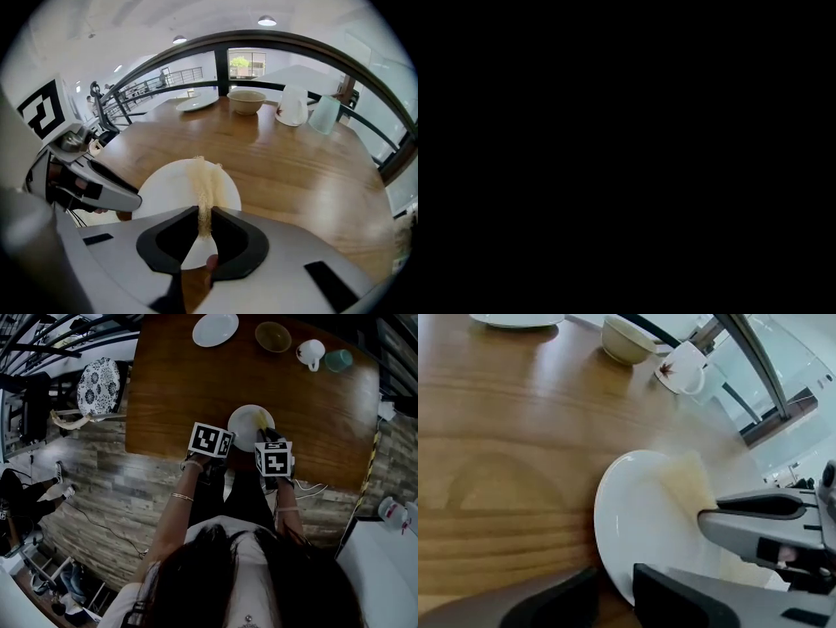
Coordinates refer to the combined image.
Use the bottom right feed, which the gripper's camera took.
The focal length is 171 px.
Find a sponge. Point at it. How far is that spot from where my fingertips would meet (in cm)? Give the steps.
Where the fingertips would meet: at (625, 566), depth ≈ 11.0 cm
Sponge: at (685, 481), depth ≈ 15.9 cm
Forward = object depth − fingertip depth = 15.9 − 11.0 = 4.9 cm
Right of the fingertips ≈ 6.2 cm
Down from the fingertips ≈ -5.9 cm
Distance = √(forward² + right² + down²) = √(4.9² + 6.2² + (-5.9)²) = 9.9 cm
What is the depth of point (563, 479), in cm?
12.6
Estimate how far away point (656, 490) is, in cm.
16.3
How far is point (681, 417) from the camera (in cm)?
29.1
